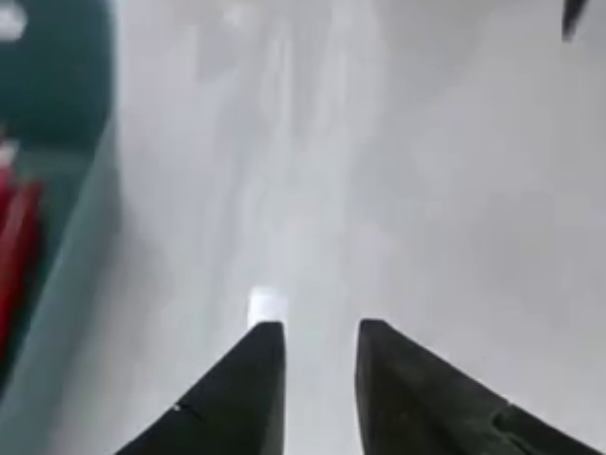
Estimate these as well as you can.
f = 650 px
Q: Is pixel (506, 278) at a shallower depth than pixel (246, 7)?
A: Yes
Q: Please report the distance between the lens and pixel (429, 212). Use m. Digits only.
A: 0.372
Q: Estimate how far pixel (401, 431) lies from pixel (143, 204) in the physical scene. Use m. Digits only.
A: 0.308
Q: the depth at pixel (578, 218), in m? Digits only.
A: 0.372
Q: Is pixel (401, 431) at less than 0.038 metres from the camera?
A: No
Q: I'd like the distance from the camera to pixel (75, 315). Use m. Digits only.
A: 0.283
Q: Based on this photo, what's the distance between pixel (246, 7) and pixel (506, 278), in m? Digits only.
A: 0.280
